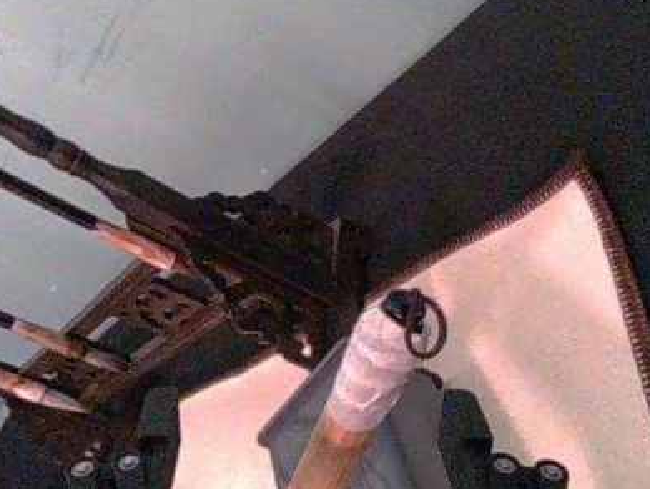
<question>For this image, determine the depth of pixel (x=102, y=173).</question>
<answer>10.2 inches</answer>
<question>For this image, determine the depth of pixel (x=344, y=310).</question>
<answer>12.6 inches</answer>
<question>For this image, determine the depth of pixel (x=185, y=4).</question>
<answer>14.9 inches</answer>
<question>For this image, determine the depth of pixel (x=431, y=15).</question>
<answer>14.9 inches</answer>
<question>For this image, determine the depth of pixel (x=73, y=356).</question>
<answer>14.5 inches</answer>
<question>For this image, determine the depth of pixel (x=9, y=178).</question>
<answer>10.0 inches</answer>
